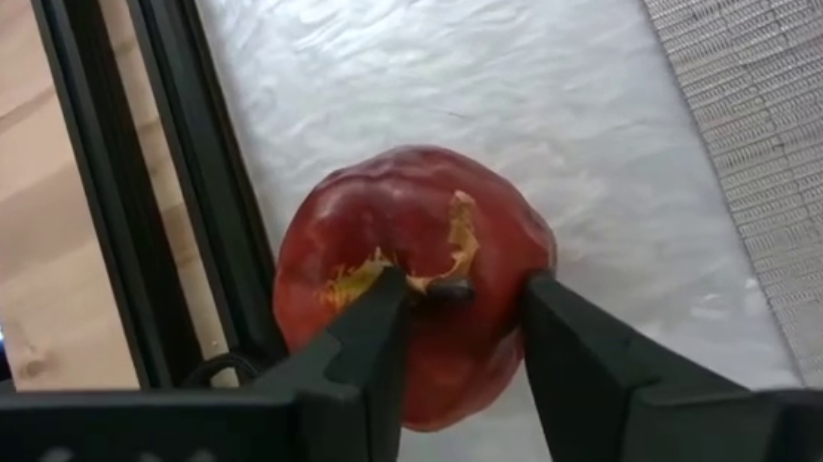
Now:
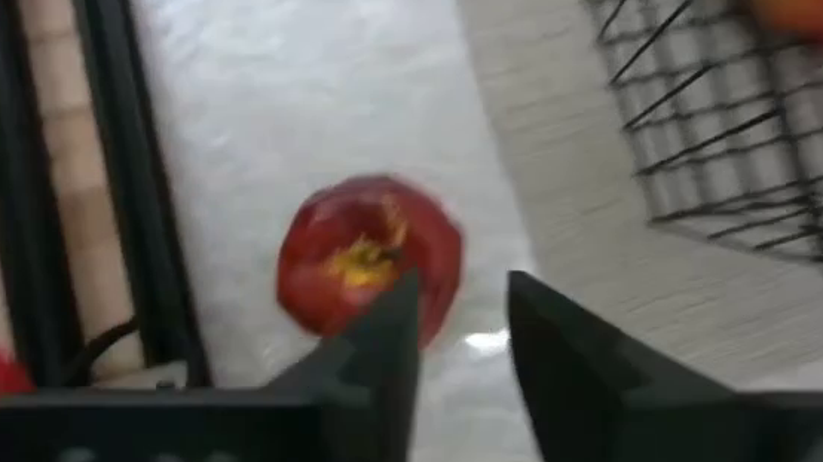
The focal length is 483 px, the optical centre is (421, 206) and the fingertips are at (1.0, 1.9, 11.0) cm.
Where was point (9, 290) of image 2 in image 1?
[124, 314]
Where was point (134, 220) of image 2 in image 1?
[213, 236]
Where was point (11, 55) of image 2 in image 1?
[97, 74]
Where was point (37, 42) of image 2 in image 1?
[122, 51]
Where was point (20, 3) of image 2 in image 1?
[99, 12]
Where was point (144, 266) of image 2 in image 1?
[231, 287]
